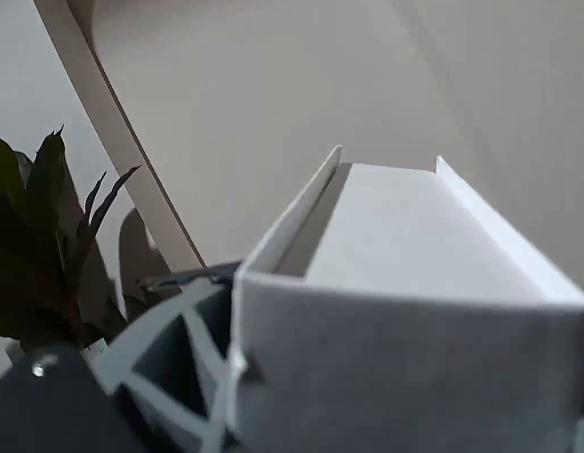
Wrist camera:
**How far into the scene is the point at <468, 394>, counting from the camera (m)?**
0.08

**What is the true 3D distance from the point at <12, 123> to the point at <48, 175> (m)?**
0.33

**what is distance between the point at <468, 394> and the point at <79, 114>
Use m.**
1.40

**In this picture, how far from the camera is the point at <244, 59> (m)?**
1.46

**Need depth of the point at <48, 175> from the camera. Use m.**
1.14

